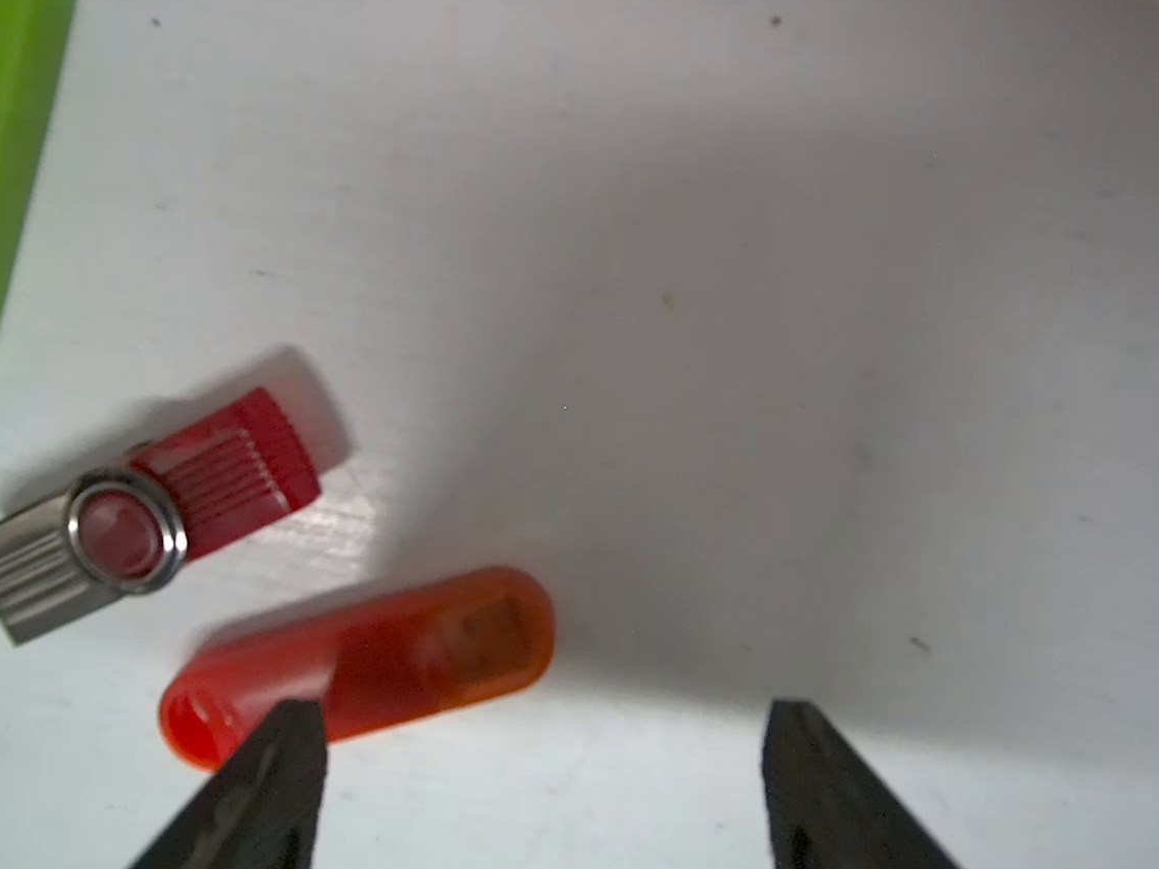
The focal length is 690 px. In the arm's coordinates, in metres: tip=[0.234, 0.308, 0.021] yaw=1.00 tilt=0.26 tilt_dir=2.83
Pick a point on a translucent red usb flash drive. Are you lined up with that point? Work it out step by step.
Translucent red usb flash drive: at (425, 650)
Where the gripper would land: (530, 691)
Gap right in the picture ~ -0.015 m
Gap up in the picture ~ 0.006 m
Picture right, in the arm's axes = (cos(yaw), sin(yaw)) = (cos(1.00), sin(1.00)) = (0.540, 0.841)
Picture up, in the arm's axes = (-sin(yaw), cos(yaw)) = (-0.841, 0.540)
Move = gap right * picture right + gap up * picture up = -0.015 * (0.540, 0.841) + 0.006 * (-0.841, 0.540) = (-0.013, -0.009) m
Goal = tip + move = (0.234, 0.308) + (-0.013, -0.009) = (0.221, 0.299) m
Length of the move = sqrt((-0.013)**2 + (-0.009)**2) = 0.016 m
Lined up (within 0.02 m)? 0.016 < 0.02, so yes
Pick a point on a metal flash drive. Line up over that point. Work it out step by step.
Metal flash drive: at (102, 543)
Where the gripper would land: (530, 691)
Gap right in the picture ~ -0.061 m
Gap up in the picture ~ 0.023 m
Picture right, in the arm's axes = (cos(yaw), sin(yaw)) = (cos(1.00), sin(1.00)) = (0.540, 0.841)
Picture up, in the arm's axes = (-sin(yaw), cos(yaw)) = (-0.841, 0.540)
Move = gap right * picture right + gap up * picture up = -0.061 * (0.540, 0.841) + 0.023 * (-0.841, 0.540) = (-0.052, -0.039) m
Goal = tip + move = (0.234, 0.308) + (-0.052, -0.039) = (0.182, 0.269) m
Length of the move = sqrt((-0.052)**2 + (-0.039)**2) = 0.065 m
Lined up before moving (within 0.02 m)? 0.065 >= 0.02, so no
